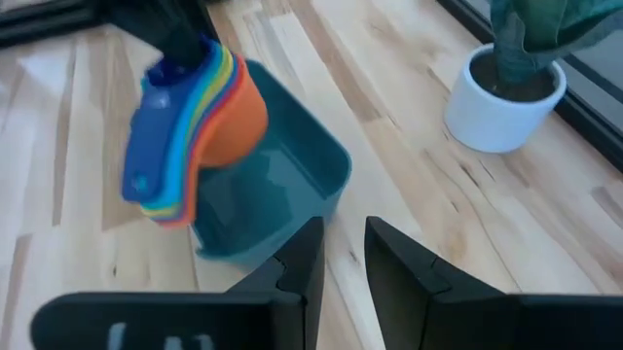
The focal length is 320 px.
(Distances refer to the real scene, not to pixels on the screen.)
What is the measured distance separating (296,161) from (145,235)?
17.7cm

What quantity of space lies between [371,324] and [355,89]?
0.29 metres

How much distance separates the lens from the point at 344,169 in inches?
10.83

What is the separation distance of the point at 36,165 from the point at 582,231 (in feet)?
2.02

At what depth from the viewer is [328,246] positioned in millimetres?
312

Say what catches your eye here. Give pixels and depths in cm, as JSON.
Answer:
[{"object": "basket", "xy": [292, 185], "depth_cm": 34.7}]

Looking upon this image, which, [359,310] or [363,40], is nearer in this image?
[359,310]

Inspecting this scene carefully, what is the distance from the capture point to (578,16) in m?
0.24

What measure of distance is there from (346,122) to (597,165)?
28.3cm

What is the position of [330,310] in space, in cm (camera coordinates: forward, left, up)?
(28.0, -1.3, -11.8)

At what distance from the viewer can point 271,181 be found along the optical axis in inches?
13.84

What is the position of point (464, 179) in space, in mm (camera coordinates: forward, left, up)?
(346, -163, -2)

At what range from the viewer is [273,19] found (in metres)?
0.53

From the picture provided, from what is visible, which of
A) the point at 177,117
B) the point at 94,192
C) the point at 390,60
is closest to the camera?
the point at 177,117

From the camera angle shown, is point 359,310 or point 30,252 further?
point 30,252

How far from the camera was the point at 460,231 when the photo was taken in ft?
1.03

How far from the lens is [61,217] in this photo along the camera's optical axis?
0.35 meters

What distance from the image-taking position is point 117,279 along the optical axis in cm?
30.5
